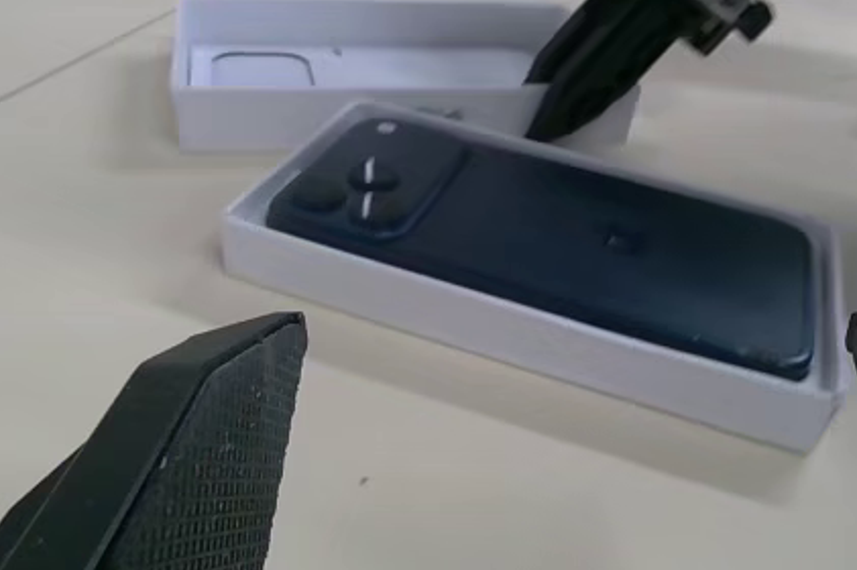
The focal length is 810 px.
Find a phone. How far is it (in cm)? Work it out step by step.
Position in the image: (461, 212)
Edge pixels: (301, 170), (814, 308)
Size in the image = sqrt((814 - 301)^2 + (308 - 170)^2) = 531 px
Actual size: about 15.6 cm
Depth = focal length * actual size / size in the image = 810 * 15.6 / 531 = 23.8 cm
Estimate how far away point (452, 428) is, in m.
0.20
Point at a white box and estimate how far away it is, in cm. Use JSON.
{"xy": [263, 70], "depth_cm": 35.1}
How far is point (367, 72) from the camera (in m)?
0.37
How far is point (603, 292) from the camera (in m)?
0.21
